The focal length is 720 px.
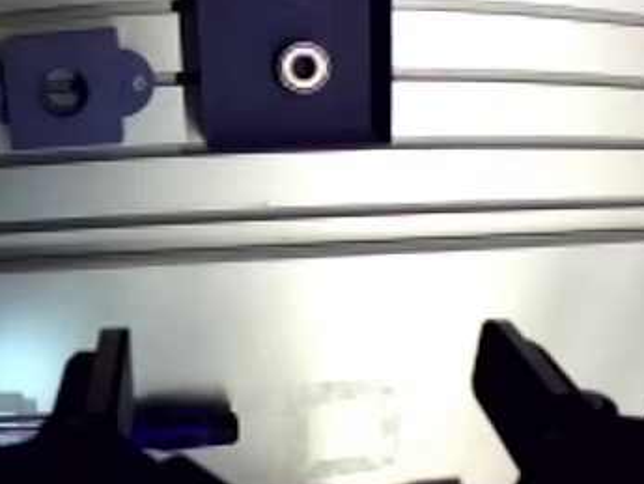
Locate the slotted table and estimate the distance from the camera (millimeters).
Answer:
(549, 182), 547 millimeters

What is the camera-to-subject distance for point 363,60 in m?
0.48

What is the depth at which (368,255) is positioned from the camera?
530 millimetres

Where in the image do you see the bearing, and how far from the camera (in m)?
(305, 66), 0.471 m

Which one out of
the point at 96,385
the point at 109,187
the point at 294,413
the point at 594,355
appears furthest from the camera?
the point at 594,355

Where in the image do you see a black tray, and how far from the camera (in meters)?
(262,96), 0.475 meters

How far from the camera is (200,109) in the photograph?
18.13 inches

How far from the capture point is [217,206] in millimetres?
504

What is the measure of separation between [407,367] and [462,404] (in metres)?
0.07

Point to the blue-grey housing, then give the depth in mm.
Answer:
(60,86), 445 mm

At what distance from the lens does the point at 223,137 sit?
0.48 metres

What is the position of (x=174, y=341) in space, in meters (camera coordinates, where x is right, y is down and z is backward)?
(-0.109, 0.074, -0.524)

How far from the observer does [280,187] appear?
50.8 centimetres

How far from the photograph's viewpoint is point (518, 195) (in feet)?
1.79

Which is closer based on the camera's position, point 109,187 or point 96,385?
point 96,385

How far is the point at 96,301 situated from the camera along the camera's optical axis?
1.639 ft

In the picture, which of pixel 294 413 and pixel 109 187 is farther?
pixel 294 413

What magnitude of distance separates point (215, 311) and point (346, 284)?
99 mm

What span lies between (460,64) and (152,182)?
0.23 meters

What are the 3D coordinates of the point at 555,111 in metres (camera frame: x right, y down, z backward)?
(0.182, -0.099, -0.526)

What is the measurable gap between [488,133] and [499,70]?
48 millimetres
